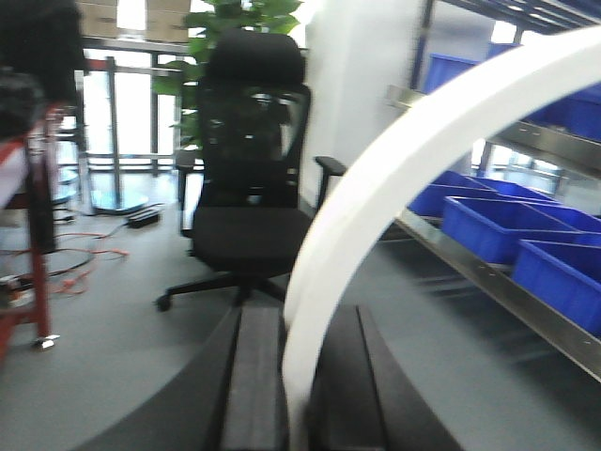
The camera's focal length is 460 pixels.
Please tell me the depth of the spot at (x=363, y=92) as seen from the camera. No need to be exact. 233 centimetres
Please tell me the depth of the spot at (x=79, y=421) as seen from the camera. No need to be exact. 133 centimetres
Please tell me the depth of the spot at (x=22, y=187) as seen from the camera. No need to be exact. 139 centimetres
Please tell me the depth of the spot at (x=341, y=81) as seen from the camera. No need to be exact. 229 centimetres
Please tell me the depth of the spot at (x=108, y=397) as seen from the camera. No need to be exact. 141 centimetres
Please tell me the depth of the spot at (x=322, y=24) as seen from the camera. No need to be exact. 248 centimetres
